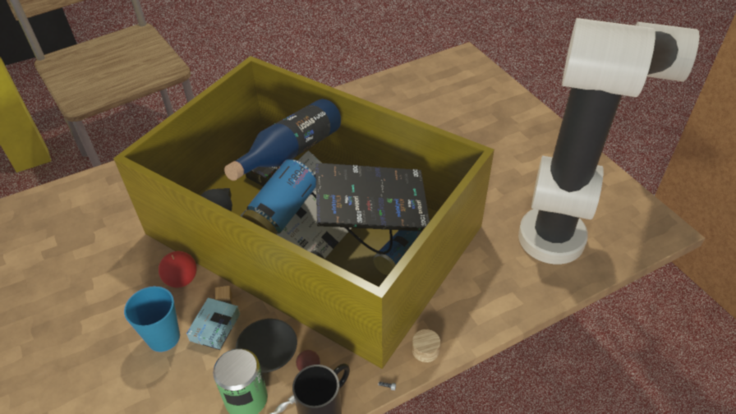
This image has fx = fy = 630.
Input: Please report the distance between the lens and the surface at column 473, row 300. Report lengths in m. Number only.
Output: 1.23
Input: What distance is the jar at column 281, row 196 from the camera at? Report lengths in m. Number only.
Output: 1.15
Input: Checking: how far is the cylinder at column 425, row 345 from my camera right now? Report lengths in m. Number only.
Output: 1.13
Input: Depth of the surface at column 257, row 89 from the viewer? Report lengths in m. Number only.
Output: 1.47
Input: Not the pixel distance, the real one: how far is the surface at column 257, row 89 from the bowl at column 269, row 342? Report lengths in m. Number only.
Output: 0.61
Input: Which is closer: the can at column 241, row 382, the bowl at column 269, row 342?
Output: can
